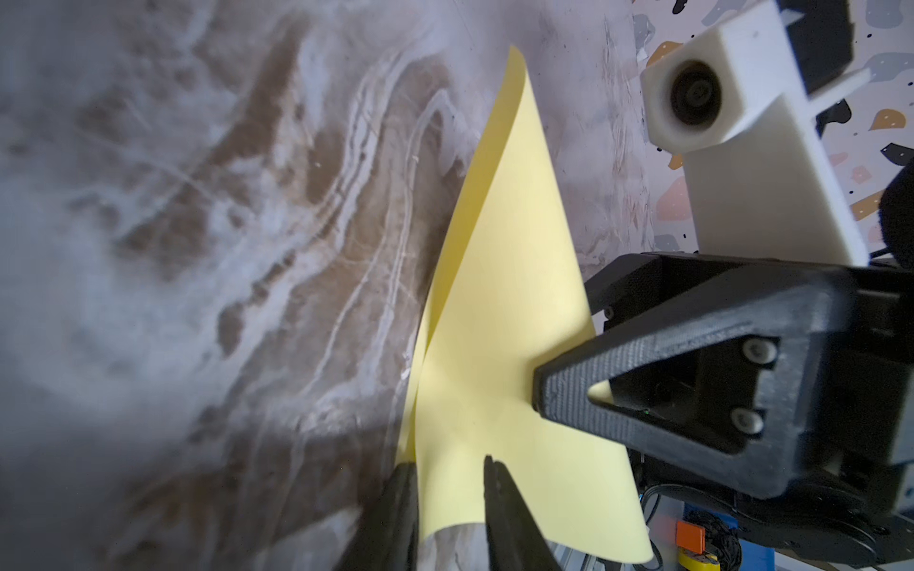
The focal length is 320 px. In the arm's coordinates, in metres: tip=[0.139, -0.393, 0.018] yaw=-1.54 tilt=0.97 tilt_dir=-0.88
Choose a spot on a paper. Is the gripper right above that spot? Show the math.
Paper: at (499, 296)
Going straight down, the gripper lands at: (430, 469)
Gap right in the picture: about 0.012 m
Gap up in the picture: about 0.051 m
Picture right, in the arm's axes = (cos(yaw), sin(yaw)) = (cos(-1.54), sin(-1.54)) = (0.031, -1.000)
Picture up, in the arm's axes = (-sin(yaw), cos(yaw)) = (1.000, 0.031)
Move = gap right * picture right + gap up * picture up = 0.012 * (0.031, -1.000) + 0.051 * (1.000, 0.031) = (0.051, -0.010) m
New position = tip + move = (0.139, -0.393) + (0.051, -0.010) = (0.190, -0.403) m
Distance to move = sqrt(0.051^2 + (-0.010)^2) = 0.052 m
Lined up (within 0.02 m)? 0.052 >= 0.02, so no
